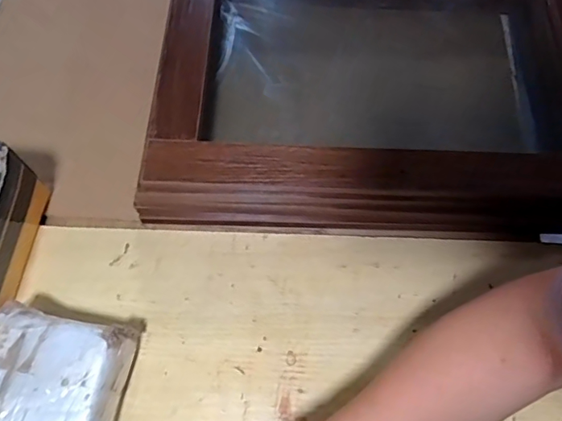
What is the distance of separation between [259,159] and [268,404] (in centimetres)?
21.6

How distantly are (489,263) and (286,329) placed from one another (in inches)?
8.33

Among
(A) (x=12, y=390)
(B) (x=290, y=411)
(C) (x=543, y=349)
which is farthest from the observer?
(B) (x=290, y=411)

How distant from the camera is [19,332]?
0.393 m

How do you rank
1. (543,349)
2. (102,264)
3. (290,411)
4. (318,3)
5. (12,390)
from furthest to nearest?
(318,3)
(102,264)
(290,411)
(12,390)
(543,349)

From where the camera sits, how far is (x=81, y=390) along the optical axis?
376mm

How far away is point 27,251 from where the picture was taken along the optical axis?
0.479 metres

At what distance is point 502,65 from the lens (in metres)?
0.585

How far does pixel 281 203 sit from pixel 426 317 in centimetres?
17.4

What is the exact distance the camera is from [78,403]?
37.3 cm

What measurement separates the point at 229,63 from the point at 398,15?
24.8 cm

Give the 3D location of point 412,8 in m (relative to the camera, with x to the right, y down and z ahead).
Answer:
(0.168, -0.257, 0.601)

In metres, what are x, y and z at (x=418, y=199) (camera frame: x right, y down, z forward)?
(0.128, -0.011, 0.442)

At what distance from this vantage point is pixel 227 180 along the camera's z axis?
17.23 inches

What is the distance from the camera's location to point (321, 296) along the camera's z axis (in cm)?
46.4

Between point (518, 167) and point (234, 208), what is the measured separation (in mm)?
271

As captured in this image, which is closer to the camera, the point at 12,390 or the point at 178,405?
the point at 12,390

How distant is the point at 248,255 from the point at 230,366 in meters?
0.104

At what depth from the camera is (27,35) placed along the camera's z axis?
0.625 metres

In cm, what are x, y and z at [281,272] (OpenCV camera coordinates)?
(0.1, 6.0, 47.3)

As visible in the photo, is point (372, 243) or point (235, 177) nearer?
point (235, 177)

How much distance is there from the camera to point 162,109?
468mm
